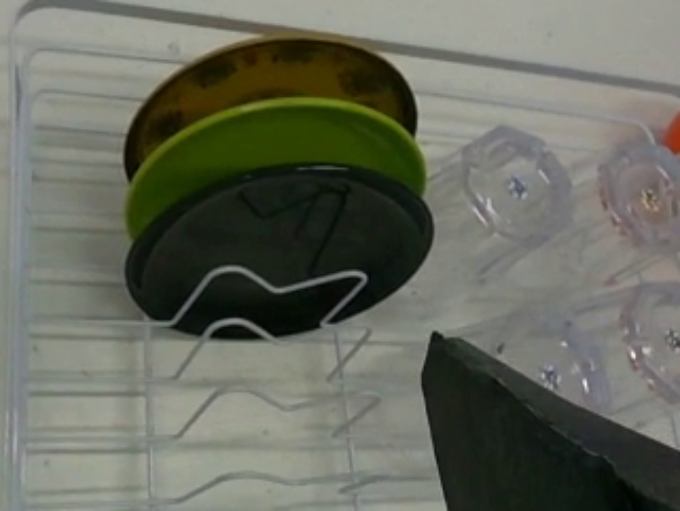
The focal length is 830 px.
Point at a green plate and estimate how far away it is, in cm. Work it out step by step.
Position in the image: (293, 130)
Opposite edges: (134, 179), (410, 135)
Apparent span = √((410 - 134)² + (179 - 135)²) = 279 px
True span ≈ 12.8 cm
Distance from the camera = focal length × true span / apparent span = 830 × 12.8 / 279 = 38.1 cm
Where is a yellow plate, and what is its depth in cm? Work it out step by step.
Position in the image: (255, 71)
Opposite edges: (133, 116), (402, 76)
Apparent span = √((402 - 133)² + (116 - 76)²) = 272 px
True span ≈ 13.0 cm
Distance from the camera = focal length × true span / apparent span = 830 × 13.0 / 272 = 39.7 cm
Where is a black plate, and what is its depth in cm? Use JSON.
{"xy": [297, 221], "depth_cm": 37.1}
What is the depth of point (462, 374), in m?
0.132
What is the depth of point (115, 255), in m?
0.462
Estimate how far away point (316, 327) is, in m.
0.438
